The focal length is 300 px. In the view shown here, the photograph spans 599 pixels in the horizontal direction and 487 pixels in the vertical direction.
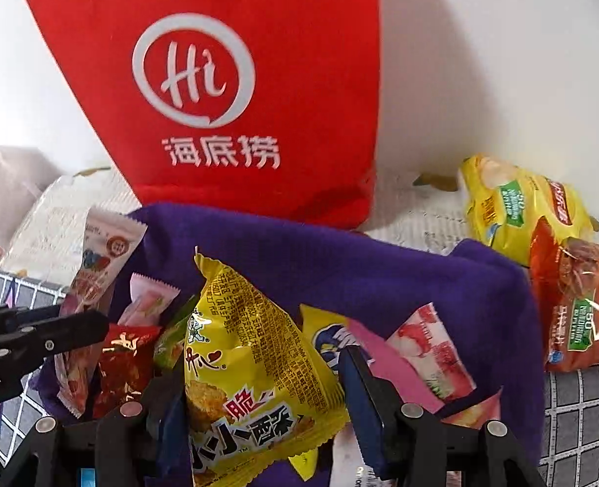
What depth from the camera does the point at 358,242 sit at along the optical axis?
220mm

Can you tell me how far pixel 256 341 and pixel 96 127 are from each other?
0.23m

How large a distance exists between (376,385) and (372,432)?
0.02 metres

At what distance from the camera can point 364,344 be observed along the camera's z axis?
14.1 centimetres

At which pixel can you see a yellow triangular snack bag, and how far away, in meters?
[251, 372], 0.086 meters

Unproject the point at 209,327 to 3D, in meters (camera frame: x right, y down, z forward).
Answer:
(-0.028, 0.025, 0.087)

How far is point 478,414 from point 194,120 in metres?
0.25

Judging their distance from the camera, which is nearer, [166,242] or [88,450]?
[88,450]

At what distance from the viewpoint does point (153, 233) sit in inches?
9.74

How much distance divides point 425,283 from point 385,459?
16.9 cm

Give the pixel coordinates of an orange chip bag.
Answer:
(590, 308)

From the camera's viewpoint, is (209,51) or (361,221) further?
(361,221)

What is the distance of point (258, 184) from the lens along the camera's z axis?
0.752 ft

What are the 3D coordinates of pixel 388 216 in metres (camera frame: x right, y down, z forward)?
(0.086, -0.026, 0.282)

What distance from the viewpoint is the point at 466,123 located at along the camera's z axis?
0.27 metres

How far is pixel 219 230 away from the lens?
245mm

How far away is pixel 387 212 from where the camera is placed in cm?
28.6

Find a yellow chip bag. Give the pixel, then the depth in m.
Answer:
[517, 205], 0.213 m

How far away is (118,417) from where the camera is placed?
0.06 meters
